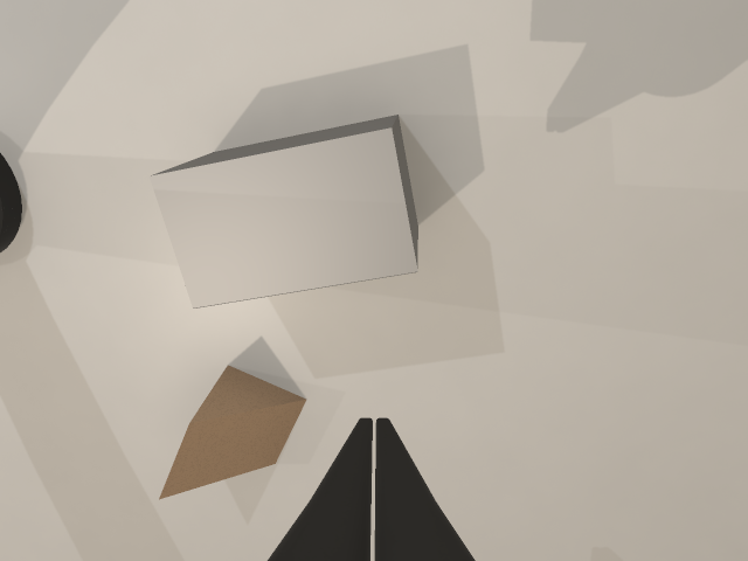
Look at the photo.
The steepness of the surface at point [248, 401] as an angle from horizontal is 90°.
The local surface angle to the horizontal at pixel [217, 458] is 49°.
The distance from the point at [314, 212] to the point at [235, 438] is 17.3 centimetres.
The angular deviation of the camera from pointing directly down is 21°.
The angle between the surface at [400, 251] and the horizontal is 0°.
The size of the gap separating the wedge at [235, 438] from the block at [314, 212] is 7.8 centimetres.
